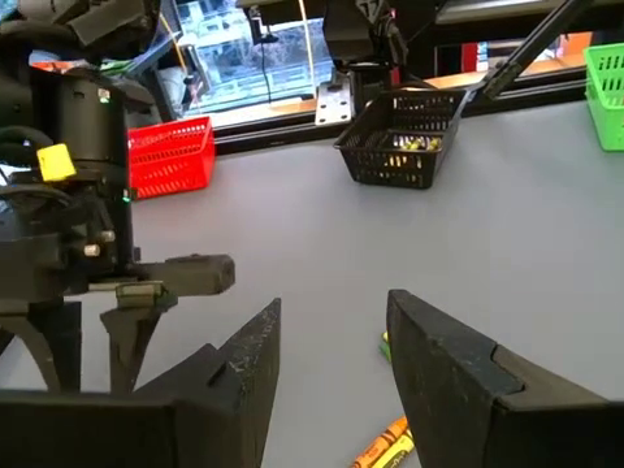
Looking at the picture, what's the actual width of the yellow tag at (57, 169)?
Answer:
1.6 cm
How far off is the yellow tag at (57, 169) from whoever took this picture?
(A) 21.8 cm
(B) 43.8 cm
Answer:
A
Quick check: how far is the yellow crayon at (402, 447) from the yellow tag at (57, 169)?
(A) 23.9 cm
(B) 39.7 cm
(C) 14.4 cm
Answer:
A
